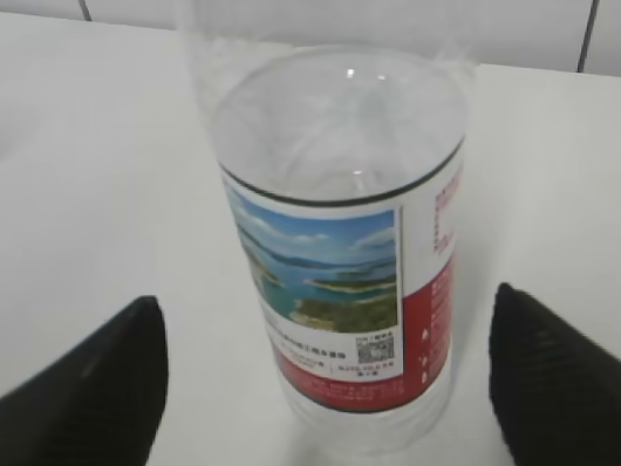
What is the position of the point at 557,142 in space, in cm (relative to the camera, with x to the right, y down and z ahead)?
(13.8, -5.1, 31.6)

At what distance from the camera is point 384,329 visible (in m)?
0.153

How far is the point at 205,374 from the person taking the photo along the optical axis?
0.241m

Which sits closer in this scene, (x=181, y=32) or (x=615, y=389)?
(x=615, y=389)

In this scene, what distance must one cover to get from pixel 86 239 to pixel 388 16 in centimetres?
24.8

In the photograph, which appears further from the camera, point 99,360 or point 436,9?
point 436,9

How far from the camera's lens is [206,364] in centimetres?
24.4

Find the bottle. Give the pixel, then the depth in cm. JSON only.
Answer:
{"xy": [342, 249], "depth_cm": 13.3}

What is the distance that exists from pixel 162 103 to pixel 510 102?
0.752 ft

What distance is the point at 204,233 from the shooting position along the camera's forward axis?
299mm

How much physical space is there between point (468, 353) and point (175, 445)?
0.118 metres

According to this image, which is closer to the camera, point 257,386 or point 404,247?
point 404,247

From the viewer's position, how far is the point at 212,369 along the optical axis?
242 millimetres

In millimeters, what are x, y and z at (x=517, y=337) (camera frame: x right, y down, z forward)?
(37, 19, 102)

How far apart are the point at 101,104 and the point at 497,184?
0.891 ft

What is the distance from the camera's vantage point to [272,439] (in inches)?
8.55

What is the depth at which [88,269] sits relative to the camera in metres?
0.291

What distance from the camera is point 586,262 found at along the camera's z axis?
25.5 cm
